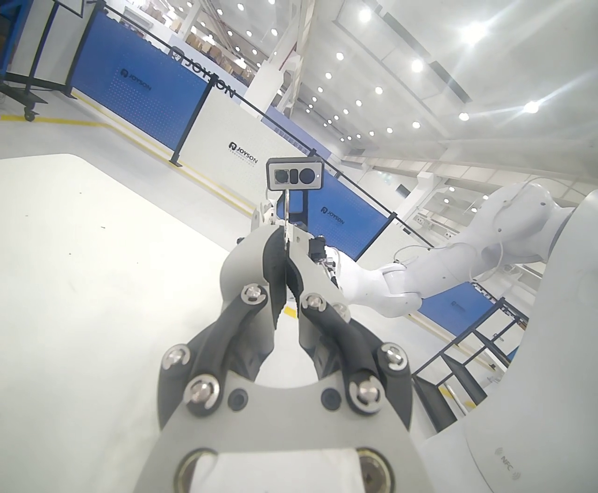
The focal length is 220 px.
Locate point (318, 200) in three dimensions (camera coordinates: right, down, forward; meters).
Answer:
(0.398, -0.622, 3.106)

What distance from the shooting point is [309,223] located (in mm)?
3243

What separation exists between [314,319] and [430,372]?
310.8cm

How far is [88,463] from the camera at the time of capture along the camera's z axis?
0.178m

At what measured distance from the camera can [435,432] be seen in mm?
1690

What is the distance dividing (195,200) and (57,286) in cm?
227.2

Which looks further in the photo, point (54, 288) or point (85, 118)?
point (85, 118)

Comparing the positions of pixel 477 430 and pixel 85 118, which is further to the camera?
pixel 85 118

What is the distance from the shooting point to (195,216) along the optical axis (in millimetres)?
2109

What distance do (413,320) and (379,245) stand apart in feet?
5.426

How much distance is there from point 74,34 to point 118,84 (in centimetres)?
56.5

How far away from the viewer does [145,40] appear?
216.1 cm

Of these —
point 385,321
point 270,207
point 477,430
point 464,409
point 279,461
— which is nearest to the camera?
point 279,461

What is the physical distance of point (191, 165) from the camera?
2831 mm

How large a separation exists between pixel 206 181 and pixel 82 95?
168.9 cm

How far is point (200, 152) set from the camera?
9.088 feet

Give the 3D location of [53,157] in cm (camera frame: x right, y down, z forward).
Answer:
(-54.2, -20.1, 46.8)

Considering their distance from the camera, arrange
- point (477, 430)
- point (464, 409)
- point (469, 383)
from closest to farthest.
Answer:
point (477, 430) < point (469, 383) < point (464, 409)

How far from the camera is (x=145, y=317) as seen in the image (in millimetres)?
336

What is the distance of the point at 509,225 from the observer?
360 millimetres

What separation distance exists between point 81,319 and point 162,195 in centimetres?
204.4

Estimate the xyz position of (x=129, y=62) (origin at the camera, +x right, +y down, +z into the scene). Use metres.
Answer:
(-1.734, -1.972, 2.226)

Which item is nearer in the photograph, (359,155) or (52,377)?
(52,377)
